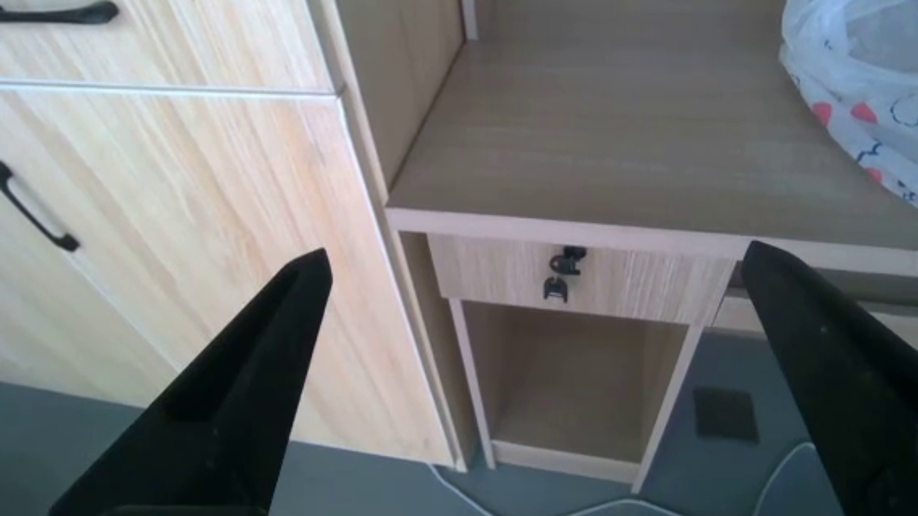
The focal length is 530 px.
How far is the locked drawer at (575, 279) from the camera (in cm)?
52.8
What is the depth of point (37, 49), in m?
0.418
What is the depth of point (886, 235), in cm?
42.9
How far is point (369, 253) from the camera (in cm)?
53.6
